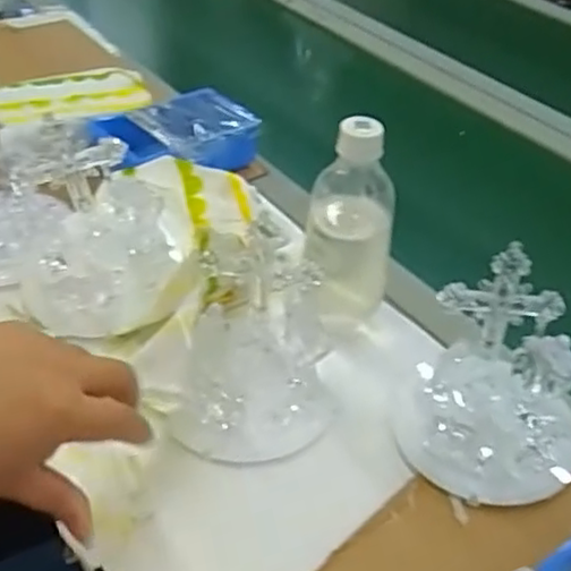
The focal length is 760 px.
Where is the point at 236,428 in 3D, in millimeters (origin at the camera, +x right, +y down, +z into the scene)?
(-32, 95, 523)

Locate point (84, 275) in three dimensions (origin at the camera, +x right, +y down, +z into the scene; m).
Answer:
(-0.148, -0.008, 0.578)

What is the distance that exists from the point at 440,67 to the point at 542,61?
233mm

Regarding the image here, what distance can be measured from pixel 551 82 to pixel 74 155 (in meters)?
0.882

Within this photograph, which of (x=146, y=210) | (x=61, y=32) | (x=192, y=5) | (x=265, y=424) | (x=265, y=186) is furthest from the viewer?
(x=192, y=5)

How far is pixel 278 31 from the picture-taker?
4.908 feet

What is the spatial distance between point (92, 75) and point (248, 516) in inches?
20.86

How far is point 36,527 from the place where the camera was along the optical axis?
1.020m

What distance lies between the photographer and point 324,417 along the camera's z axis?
0.535m

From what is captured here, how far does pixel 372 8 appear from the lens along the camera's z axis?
1364 mm

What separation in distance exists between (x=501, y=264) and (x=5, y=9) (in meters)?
0.967

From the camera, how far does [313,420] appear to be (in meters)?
0.532

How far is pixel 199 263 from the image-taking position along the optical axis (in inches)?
21.27

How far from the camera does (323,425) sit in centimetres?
53.1

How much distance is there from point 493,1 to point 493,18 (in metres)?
0.033

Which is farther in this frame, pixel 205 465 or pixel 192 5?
pixel 192 5

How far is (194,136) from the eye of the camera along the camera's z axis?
0.740 m

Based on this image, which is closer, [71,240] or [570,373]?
[570,373]

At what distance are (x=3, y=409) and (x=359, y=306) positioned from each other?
29.5 centimetres

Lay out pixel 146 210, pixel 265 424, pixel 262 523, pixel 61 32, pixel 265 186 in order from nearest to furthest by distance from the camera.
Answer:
pixel 262 523 < pixel 265 424 < pixel 146 210 < pixel 265 186 < pixel 61 32

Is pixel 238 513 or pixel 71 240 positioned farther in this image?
pixel 71 240

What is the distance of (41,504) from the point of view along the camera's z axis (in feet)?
1.306

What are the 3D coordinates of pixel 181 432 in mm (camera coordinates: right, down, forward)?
(-67, 96, 517)
